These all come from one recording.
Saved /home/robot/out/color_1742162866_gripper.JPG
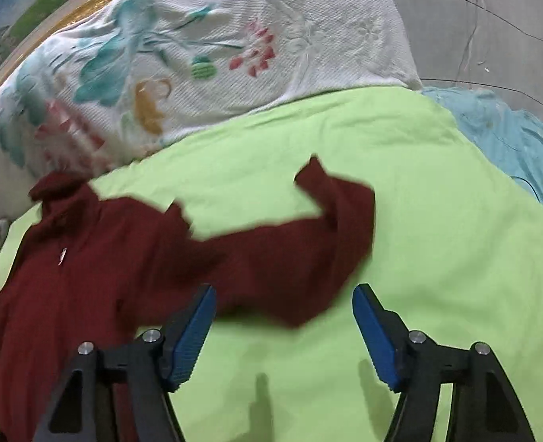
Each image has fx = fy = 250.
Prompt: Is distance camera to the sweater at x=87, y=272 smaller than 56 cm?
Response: Yes

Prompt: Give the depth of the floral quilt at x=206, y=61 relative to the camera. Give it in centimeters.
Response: 43.1

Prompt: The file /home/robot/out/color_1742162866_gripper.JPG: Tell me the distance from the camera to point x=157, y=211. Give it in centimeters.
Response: 31.6

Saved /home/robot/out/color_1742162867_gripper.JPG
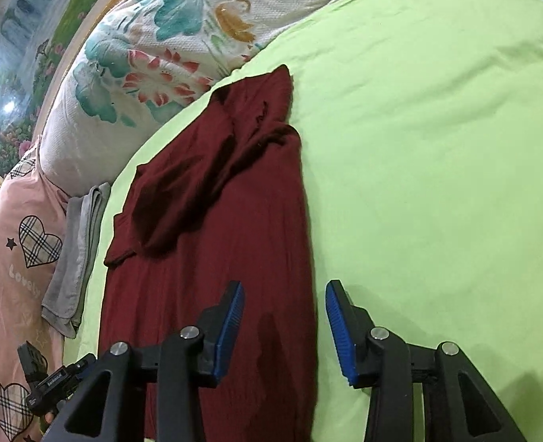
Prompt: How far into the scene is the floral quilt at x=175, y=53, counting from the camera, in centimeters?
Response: 44.5

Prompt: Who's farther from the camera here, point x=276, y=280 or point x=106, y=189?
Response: point x=106, y=189

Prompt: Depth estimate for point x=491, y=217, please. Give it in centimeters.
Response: 8.8

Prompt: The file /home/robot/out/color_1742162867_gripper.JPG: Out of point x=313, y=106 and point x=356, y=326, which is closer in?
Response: point x=356, y=326

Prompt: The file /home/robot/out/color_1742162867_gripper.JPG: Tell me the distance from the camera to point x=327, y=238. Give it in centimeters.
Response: 15.4

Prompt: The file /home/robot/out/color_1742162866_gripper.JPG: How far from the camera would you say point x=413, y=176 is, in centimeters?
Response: 26.9

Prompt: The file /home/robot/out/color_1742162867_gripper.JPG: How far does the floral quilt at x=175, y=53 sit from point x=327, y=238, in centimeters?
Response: 56.3

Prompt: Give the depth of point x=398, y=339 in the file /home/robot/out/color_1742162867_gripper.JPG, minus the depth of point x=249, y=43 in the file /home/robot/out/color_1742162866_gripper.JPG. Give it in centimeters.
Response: -36.0

